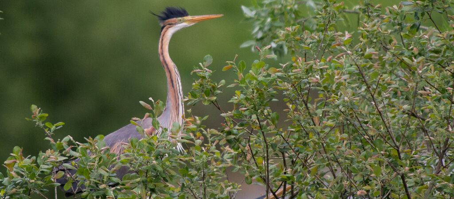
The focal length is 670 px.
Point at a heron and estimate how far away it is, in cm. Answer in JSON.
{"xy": [174, 91], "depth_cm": 204.7}
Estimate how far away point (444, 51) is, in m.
1.322
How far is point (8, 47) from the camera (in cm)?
273.0
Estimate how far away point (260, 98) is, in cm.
130.4
